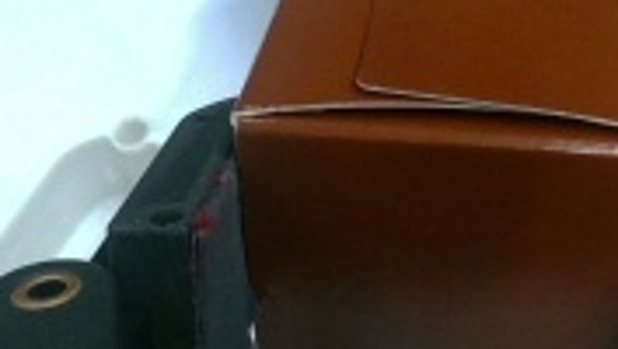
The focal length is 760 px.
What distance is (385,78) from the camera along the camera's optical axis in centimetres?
8.5

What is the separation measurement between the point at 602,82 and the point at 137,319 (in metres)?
0.057

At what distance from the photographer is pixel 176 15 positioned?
38.0cm

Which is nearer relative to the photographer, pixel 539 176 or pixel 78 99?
pixel 539 176

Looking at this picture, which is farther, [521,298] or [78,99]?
[78,99]

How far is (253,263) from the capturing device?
92 mm

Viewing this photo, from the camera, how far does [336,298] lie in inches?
3.66

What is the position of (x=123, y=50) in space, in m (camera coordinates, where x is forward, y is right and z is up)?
(0.370, -0.088, 0.060)

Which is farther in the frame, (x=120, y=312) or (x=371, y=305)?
(x=371, y=305)

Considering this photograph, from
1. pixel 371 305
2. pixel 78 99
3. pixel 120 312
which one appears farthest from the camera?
pixel 78 99

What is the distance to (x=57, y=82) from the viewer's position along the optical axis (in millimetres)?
362

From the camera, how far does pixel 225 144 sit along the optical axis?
0.301 feet

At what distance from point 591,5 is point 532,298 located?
4.5 centimetres

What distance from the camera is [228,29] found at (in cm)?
37.1

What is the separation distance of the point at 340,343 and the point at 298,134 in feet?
0.099

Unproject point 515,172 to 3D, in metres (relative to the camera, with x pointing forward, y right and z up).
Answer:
(0.081, 0.022, 0.000)

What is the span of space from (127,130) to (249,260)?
0.210 metres

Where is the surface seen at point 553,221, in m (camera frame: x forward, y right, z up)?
(0.083, 0.027, -0.005)

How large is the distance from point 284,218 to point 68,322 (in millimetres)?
27

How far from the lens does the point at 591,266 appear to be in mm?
86

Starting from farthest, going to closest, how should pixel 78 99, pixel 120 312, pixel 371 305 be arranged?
pixel 78 99
pixel 371 305
pixel 120 312

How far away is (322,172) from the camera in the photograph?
8.4 cm
